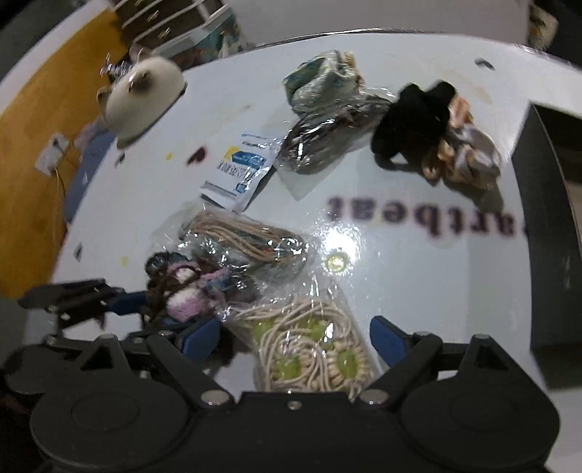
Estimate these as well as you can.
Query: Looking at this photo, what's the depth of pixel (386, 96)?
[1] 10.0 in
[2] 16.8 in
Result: [1]
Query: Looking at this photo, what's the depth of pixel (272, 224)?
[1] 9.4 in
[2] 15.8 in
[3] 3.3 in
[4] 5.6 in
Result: [1]
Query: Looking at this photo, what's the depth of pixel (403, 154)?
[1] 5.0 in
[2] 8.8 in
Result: [2]
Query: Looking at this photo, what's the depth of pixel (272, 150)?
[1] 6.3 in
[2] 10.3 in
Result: [2]
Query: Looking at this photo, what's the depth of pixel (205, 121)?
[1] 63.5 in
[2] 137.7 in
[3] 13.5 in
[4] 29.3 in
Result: [3]
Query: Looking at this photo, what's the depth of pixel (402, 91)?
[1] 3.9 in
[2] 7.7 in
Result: [2]
